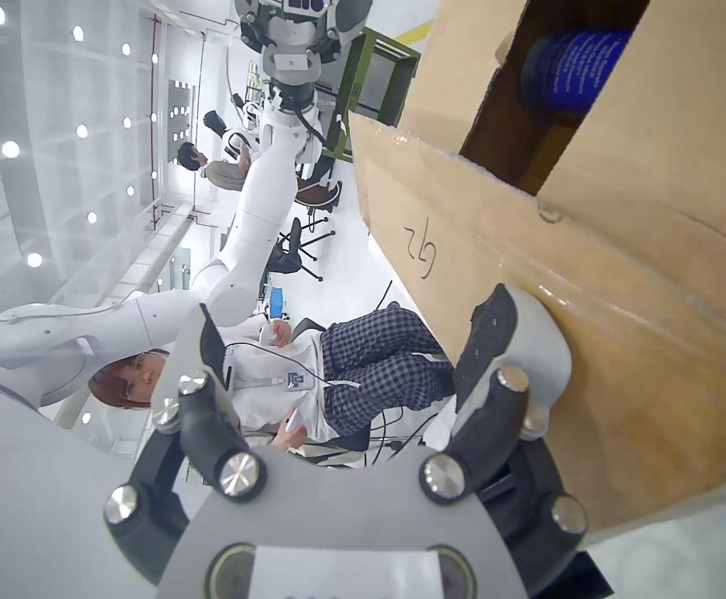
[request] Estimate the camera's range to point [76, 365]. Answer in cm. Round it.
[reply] 37cm
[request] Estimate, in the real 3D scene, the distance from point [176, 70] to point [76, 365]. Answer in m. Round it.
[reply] 6.97m
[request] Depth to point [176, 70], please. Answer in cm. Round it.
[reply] 490cm
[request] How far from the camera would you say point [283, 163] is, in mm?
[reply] 427mm
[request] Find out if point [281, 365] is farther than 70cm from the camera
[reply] yes
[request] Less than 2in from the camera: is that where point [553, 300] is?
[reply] no
